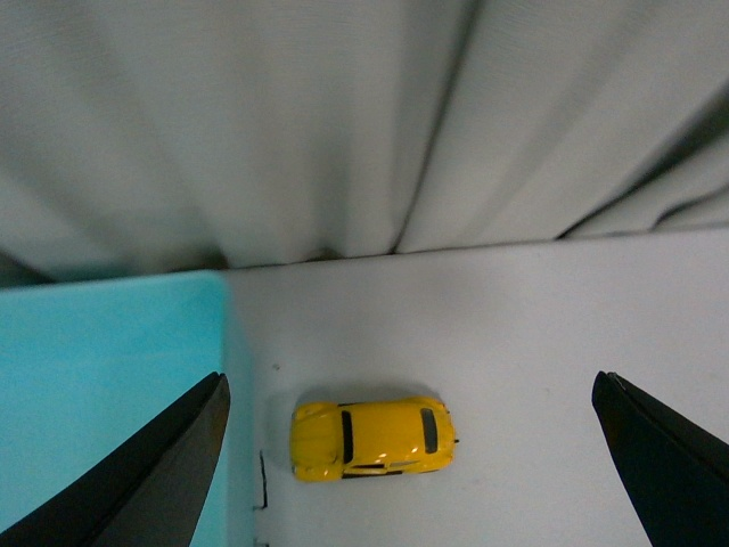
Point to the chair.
not in this picture
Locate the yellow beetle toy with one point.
(x=371, y=438)
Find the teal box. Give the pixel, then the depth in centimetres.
(x=103, y=375), 30 centimeters
